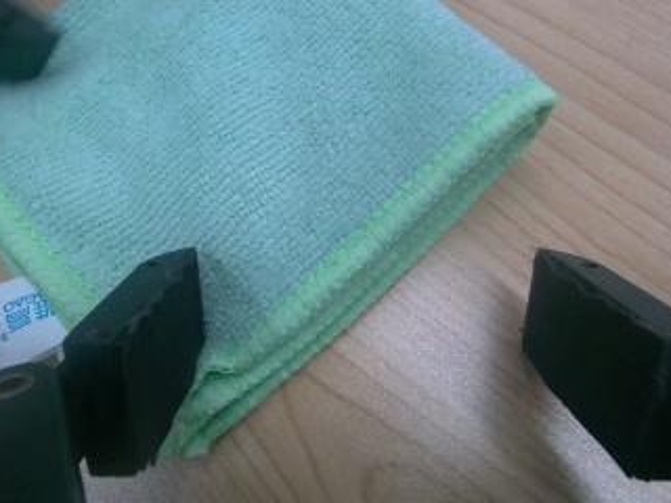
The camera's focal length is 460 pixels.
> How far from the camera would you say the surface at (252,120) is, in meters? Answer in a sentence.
From the viewpoint of this photo, the surface at (252,120) is 0.098 m away.
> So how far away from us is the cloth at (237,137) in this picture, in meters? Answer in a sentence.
The z-distance from the camera to the cloth at (237,137) is 0.097 m.
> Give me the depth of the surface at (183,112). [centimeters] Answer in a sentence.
From the viewpoint of this photo, the surface at (183,112) is 10.1 cm away.
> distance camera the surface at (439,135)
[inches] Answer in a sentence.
The estimated depth of the surface at (439,135) from the camera is 3.7 in.
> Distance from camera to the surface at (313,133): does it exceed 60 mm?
Yes
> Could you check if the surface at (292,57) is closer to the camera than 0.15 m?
Yes
